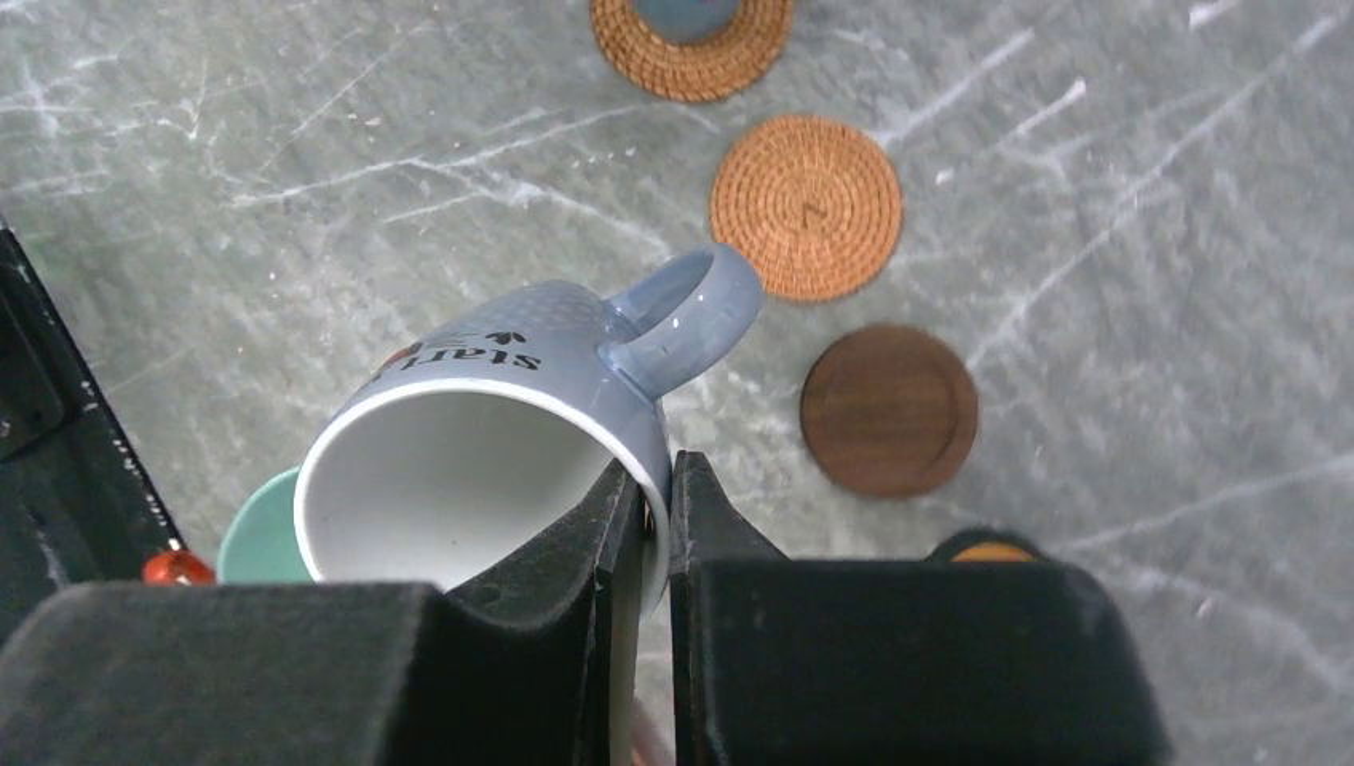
the bare dark brown coaster at <890, 394> measured width (cm) = 8.9
d(the bare dark brown coaster at <890, 394>, the woven tan coaster at <805, 200>) (cm) = 11.0
